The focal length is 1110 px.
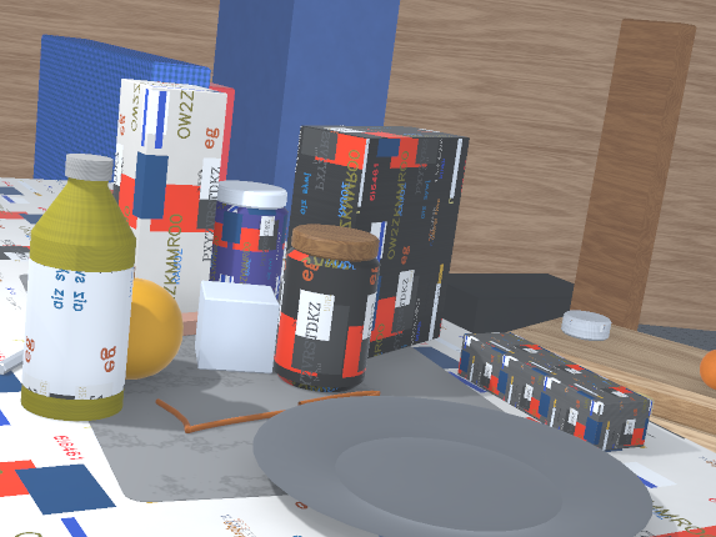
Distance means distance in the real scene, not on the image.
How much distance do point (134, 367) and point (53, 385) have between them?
8.4 cm

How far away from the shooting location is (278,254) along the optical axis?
103.2 centimetres

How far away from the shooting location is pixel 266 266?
1.024m

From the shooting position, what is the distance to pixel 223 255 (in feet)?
3.336

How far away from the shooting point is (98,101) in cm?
236.7

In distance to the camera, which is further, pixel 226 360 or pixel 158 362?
pixel 226 360

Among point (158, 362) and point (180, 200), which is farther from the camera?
point (180, 200)

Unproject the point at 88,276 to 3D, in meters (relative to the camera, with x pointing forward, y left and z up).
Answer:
(0.709, 0.173, -0.005)

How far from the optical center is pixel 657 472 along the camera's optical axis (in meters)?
0.777

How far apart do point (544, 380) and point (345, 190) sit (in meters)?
0.219

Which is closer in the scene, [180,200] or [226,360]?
[226,360]

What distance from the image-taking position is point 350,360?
2.790 ft

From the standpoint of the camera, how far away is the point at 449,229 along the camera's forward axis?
1025mm

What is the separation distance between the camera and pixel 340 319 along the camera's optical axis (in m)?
0.837

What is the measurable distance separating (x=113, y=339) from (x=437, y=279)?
1.255 ft

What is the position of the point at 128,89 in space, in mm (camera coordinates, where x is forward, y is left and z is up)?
(968, 200, 156)

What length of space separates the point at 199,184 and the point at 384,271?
0.180 metres
